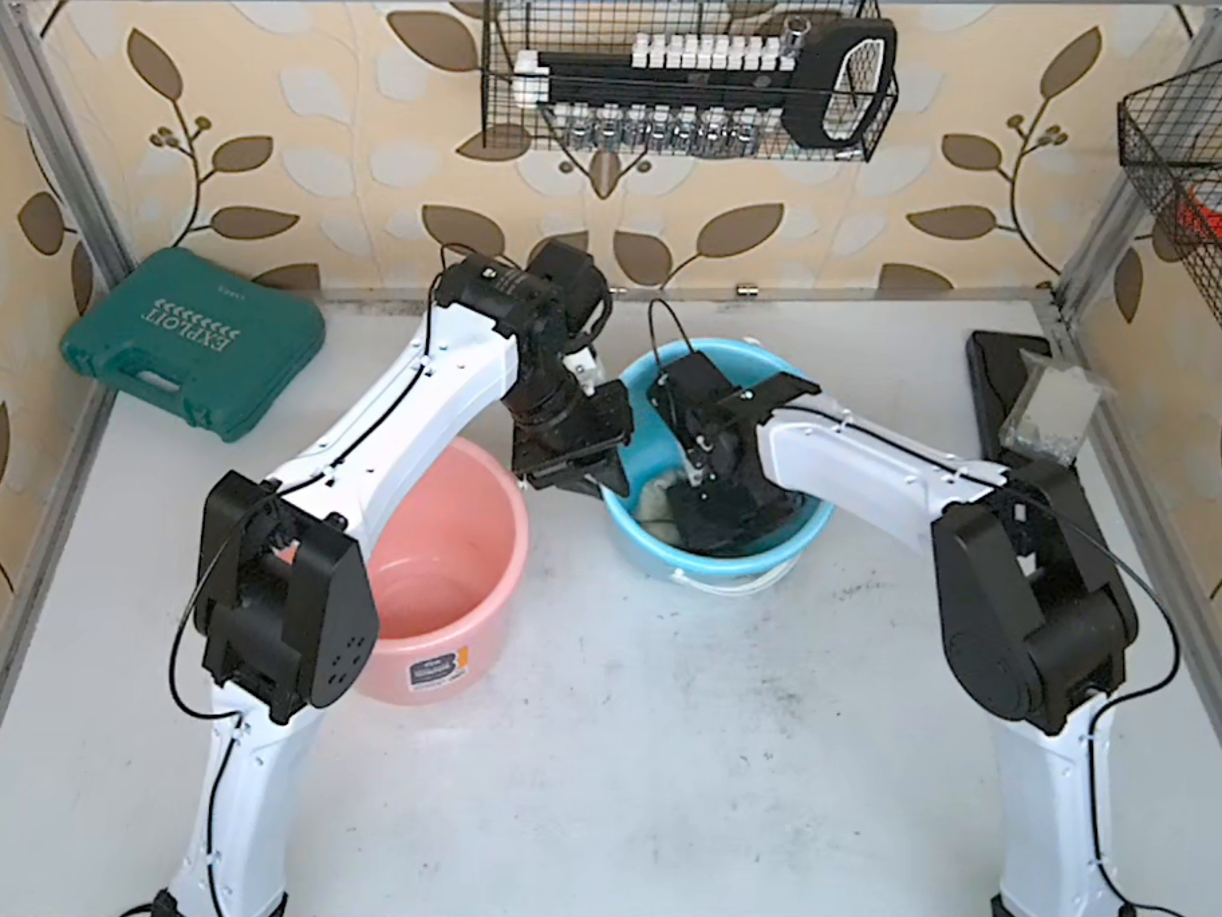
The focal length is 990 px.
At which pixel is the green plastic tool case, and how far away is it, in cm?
(216, 339), 111.6 cm
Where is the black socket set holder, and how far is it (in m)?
(657, 91), 0.857 m
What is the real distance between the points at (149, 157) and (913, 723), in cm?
98.6
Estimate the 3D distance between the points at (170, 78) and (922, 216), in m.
0.86
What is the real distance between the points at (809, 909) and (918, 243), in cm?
76.0
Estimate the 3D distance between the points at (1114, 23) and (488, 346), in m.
0.79
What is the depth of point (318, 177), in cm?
113.0
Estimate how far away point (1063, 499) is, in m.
0.56
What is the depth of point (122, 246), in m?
1.20
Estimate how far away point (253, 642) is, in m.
0.56
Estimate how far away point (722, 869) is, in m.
0.82
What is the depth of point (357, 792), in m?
0.86
